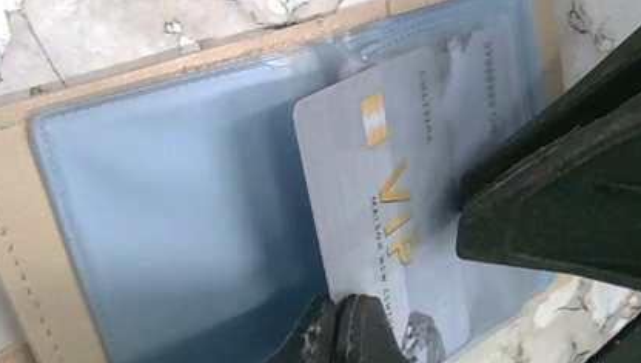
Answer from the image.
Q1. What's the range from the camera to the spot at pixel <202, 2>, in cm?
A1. 14 centimeters

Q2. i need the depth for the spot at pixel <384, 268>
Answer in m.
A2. 0.16 meters

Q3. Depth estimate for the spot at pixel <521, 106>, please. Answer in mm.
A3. 191 millimeters

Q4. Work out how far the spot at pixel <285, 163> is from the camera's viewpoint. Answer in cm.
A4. 15 centimeters

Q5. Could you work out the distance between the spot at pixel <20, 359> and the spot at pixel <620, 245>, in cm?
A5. 13 centimeters

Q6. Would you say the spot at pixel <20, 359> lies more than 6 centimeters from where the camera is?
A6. yes

